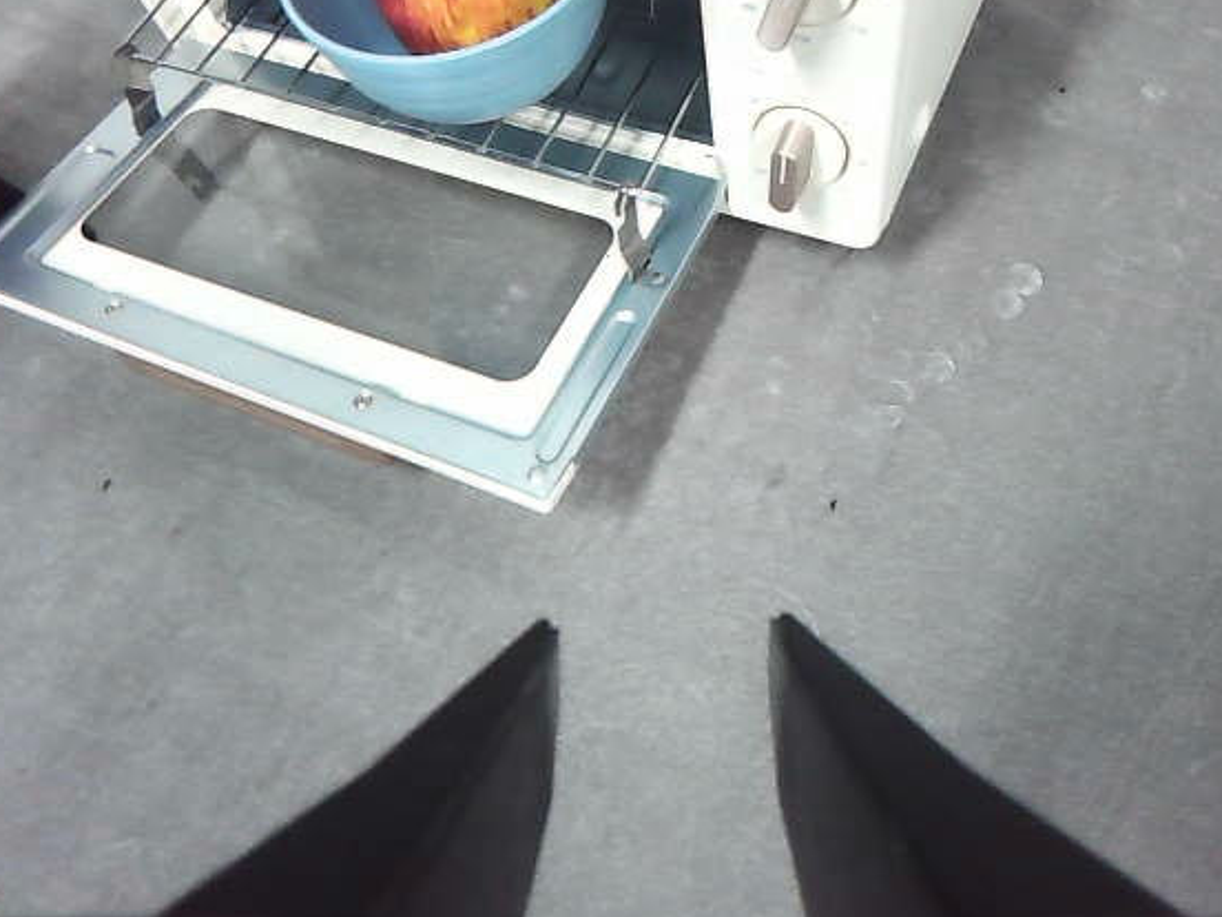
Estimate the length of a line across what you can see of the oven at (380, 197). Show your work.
Actual span ≈ 37.3 cm
Edges: (27, 197), (897, 197)
Span in pixels = 897 - 27 = 870 px
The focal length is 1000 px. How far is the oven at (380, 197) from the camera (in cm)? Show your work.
Distance from the camera = focal length × actual span / span in pixels = 1000 × 37.3 / 870 = 42.9 cm
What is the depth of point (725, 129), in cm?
37.7
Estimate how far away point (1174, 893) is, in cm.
30.8
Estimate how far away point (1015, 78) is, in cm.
47.5
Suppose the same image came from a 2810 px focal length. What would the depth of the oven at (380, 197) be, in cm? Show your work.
Distance from the camera = focal length × actual span / span in pixels = 2810 × 37.3 / 870 = 120.5 cm
